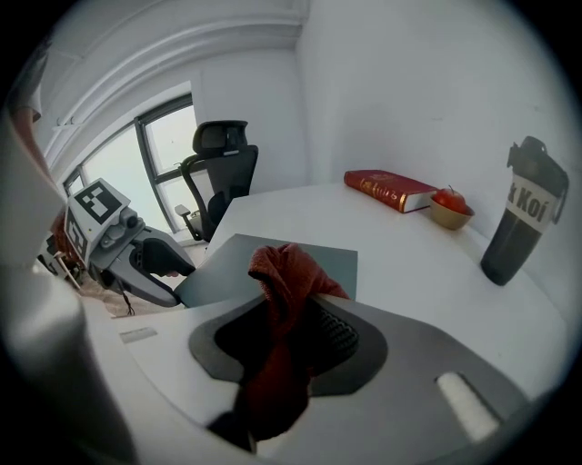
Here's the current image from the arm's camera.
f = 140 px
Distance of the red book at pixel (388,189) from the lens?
305 millimeters from the camera.
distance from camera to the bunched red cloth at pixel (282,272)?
It's about 97 millimeters away.
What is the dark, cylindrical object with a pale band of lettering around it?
It is a drinks bottle.
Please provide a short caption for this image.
Gripper holding a cloth above a white table
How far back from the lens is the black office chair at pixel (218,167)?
The depth is 736 millimeters.
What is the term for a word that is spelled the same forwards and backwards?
Such a word is called a palindrome.
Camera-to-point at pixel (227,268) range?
Depth: 182 millimeters.
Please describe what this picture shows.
A gripper holds a bunched reddish-brown cloth over a white table, with several everyday items on the table, another gripper to the left, and a chair near the windows in the background.
